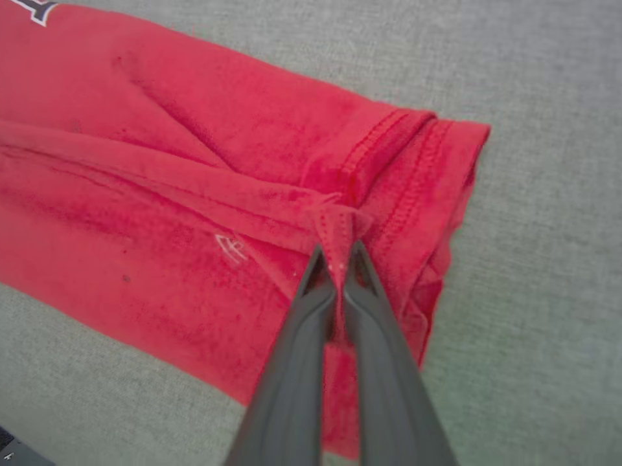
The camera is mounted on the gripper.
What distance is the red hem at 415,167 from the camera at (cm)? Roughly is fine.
12

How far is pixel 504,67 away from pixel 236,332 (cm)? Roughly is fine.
15

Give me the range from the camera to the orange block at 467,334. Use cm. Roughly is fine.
No orange block visible

